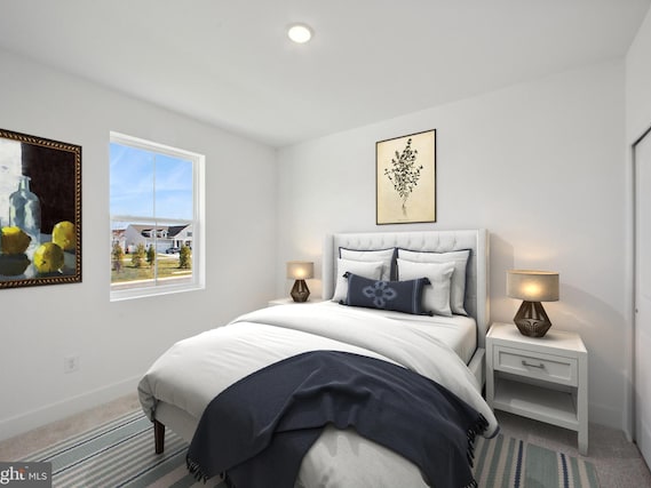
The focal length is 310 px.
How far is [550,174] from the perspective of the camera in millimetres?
2311

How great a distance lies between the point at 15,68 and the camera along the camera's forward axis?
2.19 m

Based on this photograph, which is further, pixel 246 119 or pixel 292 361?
pixel 246 119

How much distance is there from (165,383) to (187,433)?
286 millimetres

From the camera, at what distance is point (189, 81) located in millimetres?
2481

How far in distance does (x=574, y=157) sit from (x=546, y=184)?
253mm

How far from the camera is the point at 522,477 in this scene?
1616 millimetres

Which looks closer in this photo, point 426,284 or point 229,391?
point 229,391

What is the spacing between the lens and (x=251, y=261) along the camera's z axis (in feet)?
12.7

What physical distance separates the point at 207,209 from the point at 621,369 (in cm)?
376

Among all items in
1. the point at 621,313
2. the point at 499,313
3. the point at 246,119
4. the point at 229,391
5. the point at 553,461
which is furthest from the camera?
the point at 246,119

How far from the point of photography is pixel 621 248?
6.76ft

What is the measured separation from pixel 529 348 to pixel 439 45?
2029 millimetres

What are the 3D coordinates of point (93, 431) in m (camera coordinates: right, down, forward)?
(-1.57, 1.28, 2.20)

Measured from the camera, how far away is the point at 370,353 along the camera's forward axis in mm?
1648

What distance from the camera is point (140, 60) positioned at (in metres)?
2.21

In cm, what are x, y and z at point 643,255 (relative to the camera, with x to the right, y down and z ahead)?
(192, 7, 179)

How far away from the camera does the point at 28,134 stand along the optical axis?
2.24m

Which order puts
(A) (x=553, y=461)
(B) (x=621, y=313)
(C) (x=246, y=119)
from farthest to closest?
1. (C) (x=246, y=119)
2. (B) (x=621, y=313)
3. (A) (x=553, y=461)

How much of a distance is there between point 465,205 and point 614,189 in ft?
3.28

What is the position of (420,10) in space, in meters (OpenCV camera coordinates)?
(0.52, -1.28, 1.69)

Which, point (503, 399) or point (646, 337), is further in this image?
point (503, 399)

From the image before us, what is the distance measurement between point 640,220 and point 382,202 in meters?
1.94
